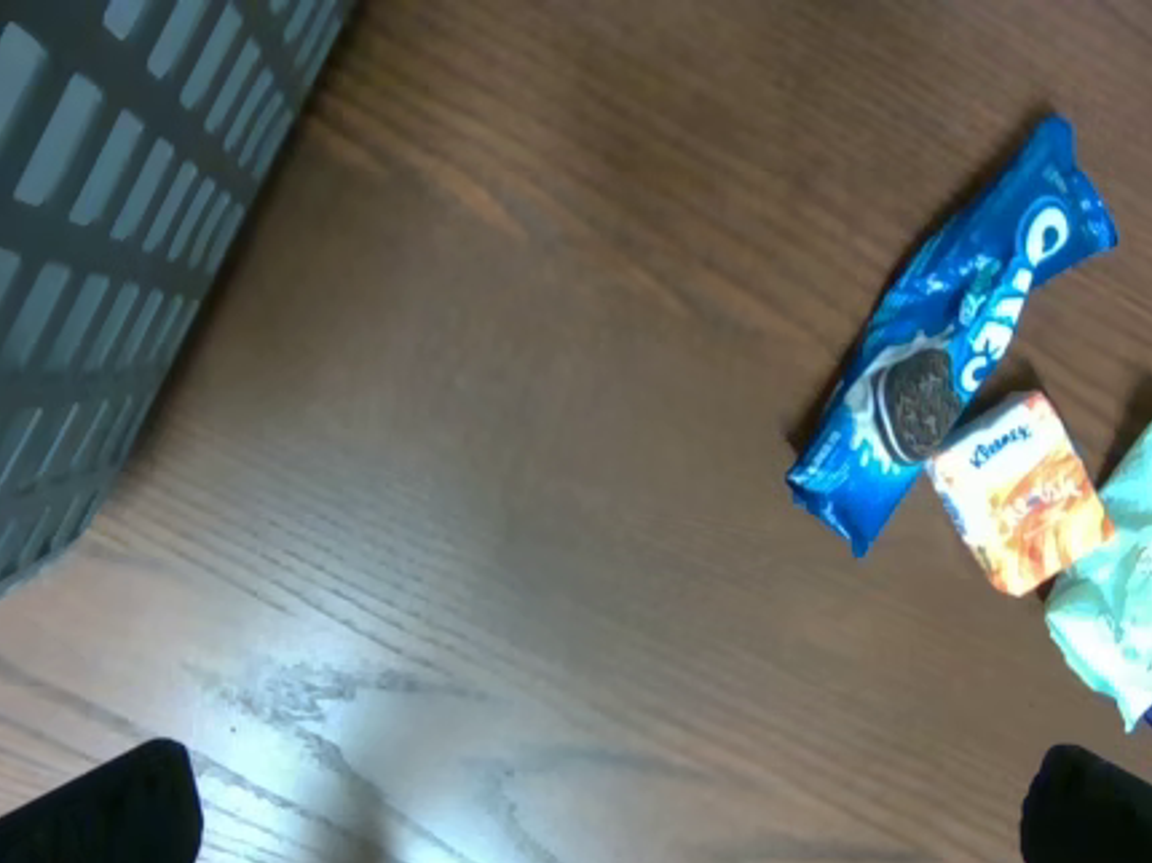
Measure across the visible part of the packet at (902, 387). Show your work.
Actual size ~ 17.3 cm
Edge pixels: (806, 507), (1078, 171)
Size in the image = sqrt((1078 - 806)**2 + (507 - 171)**2) = 432 px
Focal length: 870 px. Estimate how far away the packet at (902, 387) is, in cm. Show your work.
Depth = focal length * actual size / size in the image = 870 * 17.3 / 432 = 34.8 cm
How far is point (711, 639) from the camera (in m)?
0.38
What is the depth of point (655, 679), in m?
0.38
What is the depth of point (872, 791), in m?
0.40
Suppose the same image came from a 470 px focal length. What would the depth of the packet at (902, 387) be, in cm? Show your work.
Depth = focal length * actual size / size in the image = 470 * 17.3 / 432 = 18.8 cm
